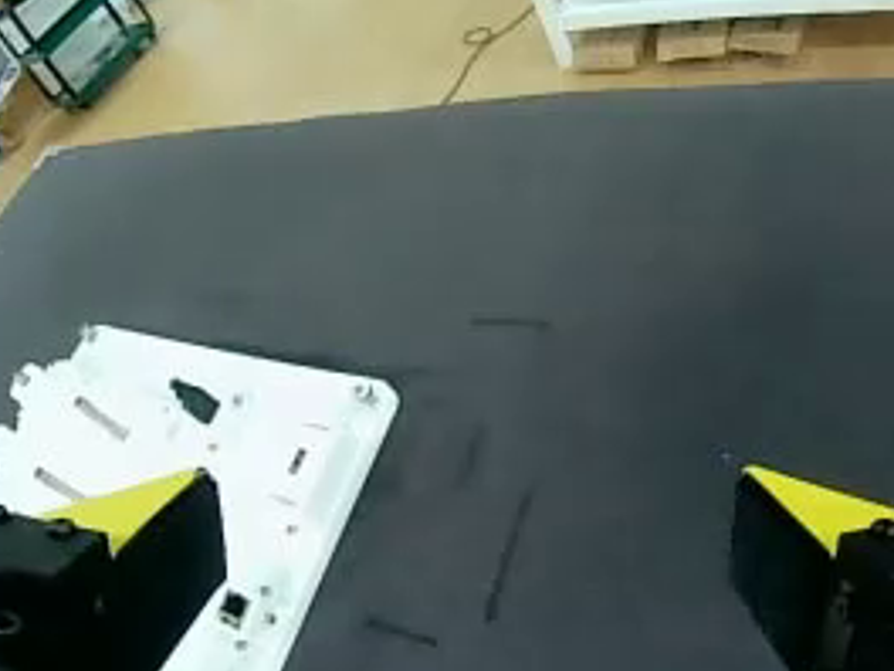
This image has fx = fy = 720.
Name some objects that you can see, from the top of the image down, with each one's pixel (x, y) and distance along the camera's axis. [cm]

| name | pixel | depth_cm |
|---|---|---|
| cardboard box | [756, 35] | 148.3 |
| cardboard box | [702, 38] | 154.2 |
| cardboard box | [621, 49] | 164.6 |

